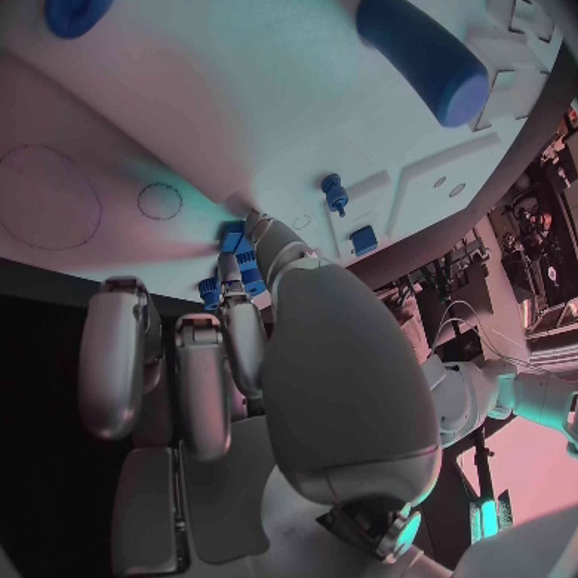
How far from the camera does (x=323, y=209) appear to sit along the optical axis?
148mm

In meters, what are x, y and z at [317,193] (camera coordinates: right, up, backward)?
(0.020, 0.052, -0.130)

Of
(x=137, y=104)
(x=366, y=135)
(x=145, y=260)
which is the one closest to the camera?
(x=137, y=104)

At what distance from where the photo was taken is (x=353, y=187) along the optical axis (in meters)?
0.132

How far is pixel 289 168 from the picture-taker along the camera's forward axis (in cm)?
10.3

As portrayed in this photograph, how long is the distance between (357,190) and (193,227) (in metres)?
0.114

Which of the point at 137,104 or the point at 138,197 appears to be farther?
the point at 138,197

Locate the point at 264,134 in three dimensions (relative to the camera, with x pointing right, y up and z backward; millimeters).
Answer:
(-9, 49, -70)

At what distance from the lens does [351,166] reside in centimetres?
11.6

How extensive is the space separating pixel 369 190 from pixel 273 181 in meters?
0.071

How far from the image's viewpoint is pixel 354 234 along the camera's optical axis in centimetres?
17.9

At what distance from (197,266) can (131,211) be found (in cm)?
7.4

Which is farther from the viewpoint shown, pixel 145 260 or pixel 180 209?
pixel 145 260

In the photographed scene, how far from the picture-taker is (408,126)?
0.314ft

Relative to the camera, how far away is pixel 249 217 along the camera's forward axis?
11.8 cm

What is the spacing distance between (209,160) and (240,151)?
0.013 m

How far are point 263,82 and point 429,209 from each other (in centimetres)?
21.8

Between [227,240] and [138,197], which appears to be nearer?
[138,197]

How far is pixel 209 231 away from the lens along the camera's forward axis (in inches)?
4.91

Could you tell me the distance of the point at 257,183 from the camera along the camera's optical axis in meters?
0.105

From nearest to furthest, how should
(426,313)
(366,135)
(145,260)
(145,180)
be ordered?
1. (145,180)
2. (366,135)
3. (145,260)
4. (426,313)

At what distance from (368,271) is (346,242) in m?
0.211

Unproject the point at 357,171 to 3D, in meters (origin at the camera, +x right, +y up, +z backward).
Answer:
(0.046, 0.063, -0.120)
